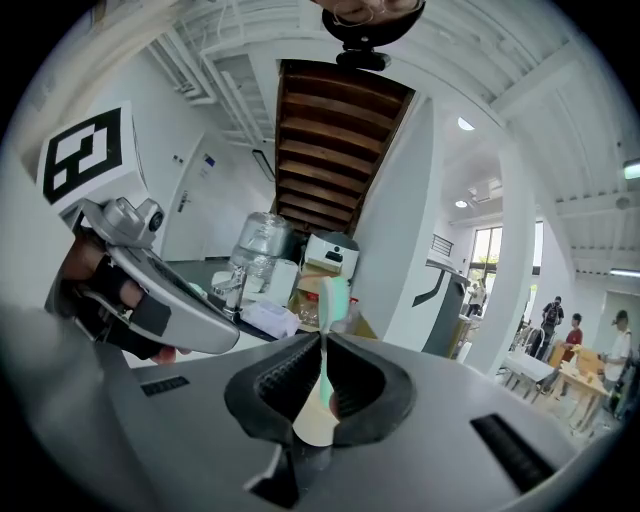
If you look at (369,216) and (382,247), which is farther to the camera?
(369,216)

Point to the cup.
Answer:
[314,421]

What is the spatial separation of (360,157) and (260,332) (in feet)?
6.624

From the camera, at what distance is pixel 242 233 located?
1.574 m

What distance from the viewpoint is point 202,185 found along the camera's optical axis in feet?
6.727

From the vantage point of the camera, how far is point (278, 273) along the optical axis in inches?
45.53

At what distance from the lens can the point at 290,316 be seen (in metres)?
0.460

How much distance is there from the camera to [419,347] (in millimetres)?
970

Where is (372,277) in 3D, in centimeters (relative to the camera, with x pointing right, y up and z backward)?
(42.1, -18.6, -122.1)

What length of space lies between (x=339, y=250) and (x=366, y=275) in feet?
1.142

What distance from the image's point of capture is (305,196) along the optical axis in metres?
2.303

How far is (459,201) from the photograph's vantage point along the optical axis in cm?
497.2

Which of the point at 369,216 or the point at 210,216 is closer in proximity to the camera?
the point at 369,216

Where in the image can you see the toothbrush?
(334, 296)

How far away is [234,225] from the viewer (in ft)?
11.105

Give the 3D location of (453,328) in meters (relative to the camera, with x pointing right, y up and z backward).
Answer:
(1.140, -0.637, -0.988)

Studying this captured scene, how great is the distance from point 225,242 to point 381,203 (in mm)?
3437

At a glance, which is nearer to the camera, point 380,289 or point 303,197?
point 380,289

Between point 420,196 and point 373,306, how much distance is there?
31.74 inches
